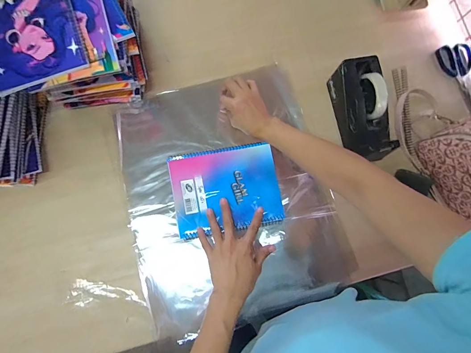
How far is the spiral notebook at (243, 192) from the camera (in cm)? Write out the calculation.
Edges: (173, 199), (277, 179)
Physical size ≈ 20.3 cm
Size in pixels = √((277 − 173)² + (199 − 179)²) = 106 px
Focal length ≈ 280 px
Depth = focal length × physical size ÷ size in pixels = 280 × 20.3 ÷ 106 = 53.6 cm
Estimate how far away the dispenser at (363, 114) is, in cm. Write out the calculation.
Edges: (349, 58), (377, 160)
Physical size ≈ 21.5 cm
Size in pixels = √((377 − 349)² + (160 − 58)²) = 106 px
Depth = focal length × physical size ÷ size in pixels = 280 × 21.5 ÷ 106 = 56.8 cm
